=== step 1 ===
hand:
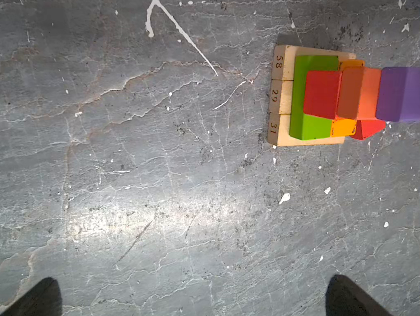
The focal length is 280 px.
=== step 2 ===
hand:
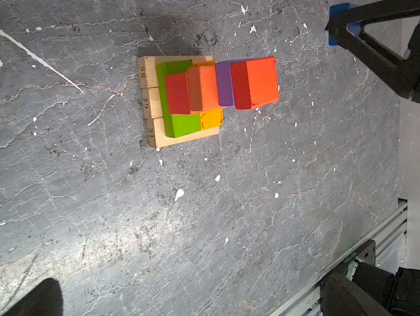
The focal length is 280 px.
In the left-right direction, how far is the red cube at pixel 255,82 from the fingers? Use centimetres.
4.2 cm right
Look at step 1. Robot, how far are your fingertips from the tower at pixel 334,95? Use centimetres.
14.7 cm
